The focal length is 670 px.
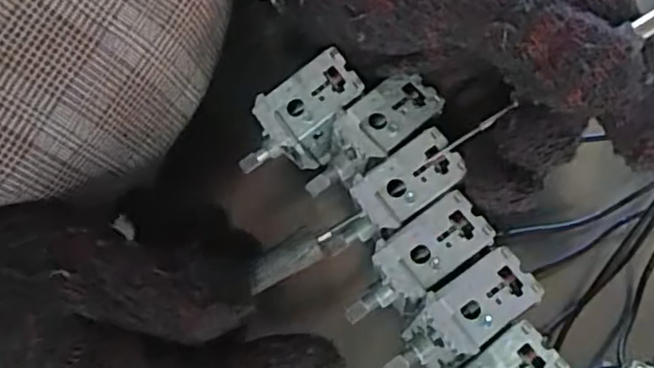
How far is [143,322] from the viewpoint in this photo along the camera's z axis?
21.1 centimetres

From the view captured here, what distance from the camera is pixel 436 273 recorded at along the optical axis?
222mm

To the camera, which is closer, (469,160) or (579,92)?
(579,92)

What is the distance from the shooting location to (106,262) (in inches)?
8.13

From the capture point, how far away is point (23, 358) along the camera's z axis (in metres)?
0.203

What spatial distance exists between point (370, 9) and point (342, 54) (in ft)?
0.083

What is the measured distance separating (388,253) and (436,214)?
0.073 ft

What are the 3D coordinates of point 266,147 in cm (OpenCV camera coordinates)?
(-2.3, -1.4, 26.1)

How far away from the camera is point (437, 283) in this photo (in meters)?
0.220

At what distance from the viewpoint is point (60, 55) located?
0.219 metres

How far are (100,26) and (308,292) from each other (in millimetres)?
149

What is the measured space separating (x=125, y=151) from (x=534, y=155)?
0.144 meters

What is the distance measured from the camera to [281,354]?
0.715 feet

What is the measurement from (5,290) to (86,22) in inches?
3.51

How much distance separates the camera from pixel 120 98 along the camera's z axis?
23.4 centimetres

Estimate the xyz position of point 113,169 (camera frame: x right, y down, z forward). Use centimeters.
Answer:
(-7.8, -0.5, 24.9)

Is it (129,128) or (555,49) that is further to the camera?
(129,128)

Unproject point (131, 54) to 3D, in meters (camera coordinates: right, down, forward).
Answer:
(-0.066, -0.043, 0.232)

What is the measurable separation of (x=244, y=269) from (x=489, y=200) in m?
0.086

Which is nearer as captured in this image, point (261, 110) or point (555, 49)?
point (555, 49)

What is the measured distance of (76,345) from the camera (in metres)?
0.205
